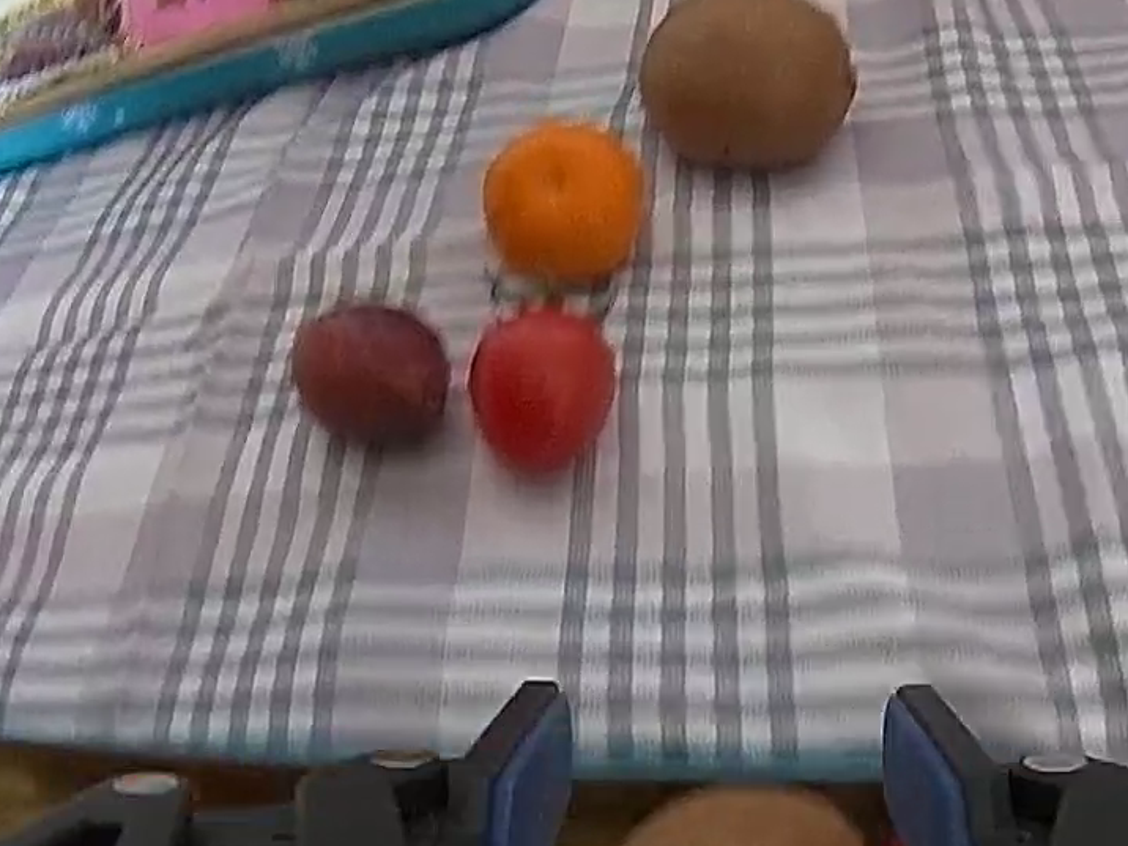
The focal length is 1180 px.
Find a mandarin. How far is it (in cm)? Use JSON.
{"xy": [563, 197], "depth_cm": 29.3}
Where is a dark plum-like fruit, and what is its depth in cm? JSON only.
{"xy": [371, 375], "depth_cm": 26.6}
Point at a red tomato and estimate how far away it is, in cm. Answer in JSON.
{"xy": [542, 389], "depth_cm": 25.7}
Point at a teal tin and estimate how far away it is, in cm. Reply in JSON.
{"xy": [230, 65], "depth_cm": 39.1}
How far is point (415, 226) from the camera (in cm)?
34.1
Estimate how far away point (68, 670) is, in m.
0.254
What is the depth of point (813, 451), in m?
0.264
